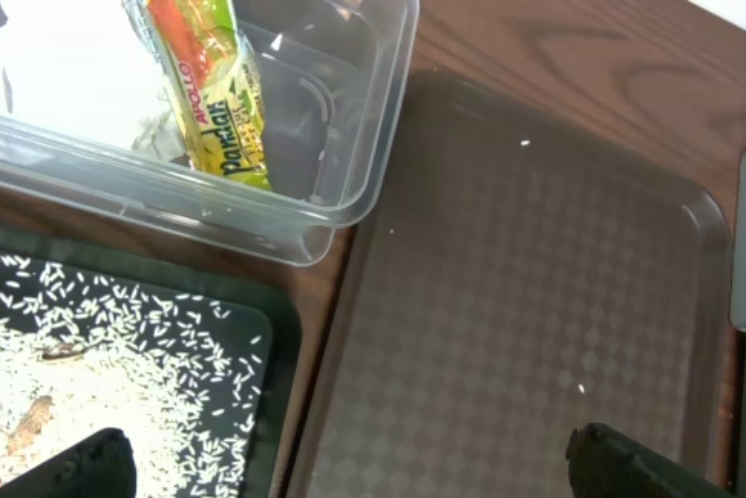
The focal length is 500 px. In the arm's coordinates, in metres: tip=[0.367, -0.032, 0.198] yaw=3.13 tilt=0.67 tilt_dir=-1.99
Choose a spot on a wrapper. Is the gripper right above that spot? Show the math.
Wrapper: at (206, 92)
Where the gripper would land: (240, 386)
Gap right in the image ≈ -0.029 m
Gap up in the image ≈ 0.160 m
Image right, in the arm's axes = (cos(yaw), sin(yaw)) = (cos(3.13), sin(3.13)) = (-1.000, 0.012)
Image up, in the arm's axes = (-sin(yaw), cos(yaw)) = (-0.012, -1.000)
Move = gap right × image right + gap up × image up = -0.029 × (-1.000, 0.012) + 0.160 × (-0.012, -1.000) = (0.027, -0.160) m
New position = tip + move = (0.367, -0.032) + (0.027, -0.160) = (0.394, -0.192) m
Length of the move = √(0.027² + (-0.160)²) = 0.162 m
Lined up (within 0.02 m)? 0.162 ≥ 0.02, so no
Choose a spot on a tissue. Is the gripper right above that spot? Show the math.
Tissue: at (54, 77)
Where the gripper would land: (240, 386)
Gap right in the image ≈ -0.108 m
Gap up in the image ≈ 0.167 m
Image right, in the arm's axes = (cos(yaw), sin(yaw)) = (cos(3.13), sin(3.13)) = (-1.000, 0.012)
Image up, in the arm's axes = (-sin(yaw), cos(yaw)) = (-0.012, -1.000)
Move = gap right × image right + gap up × image up = -0.108 × (-1.000, 0.012) + 0.167 × (-0.012, -1.000) = (0.106, -0.168) m
New position = tip + move = (0.367, -0.032) + (0.106, -0.168) = (0.473, -0.200) m
Length of the move = √(0.106² + (-0.168)²) = 0.199 m
Lined up (within 0.02 m)? 0.199 ≥ 0.02, so no
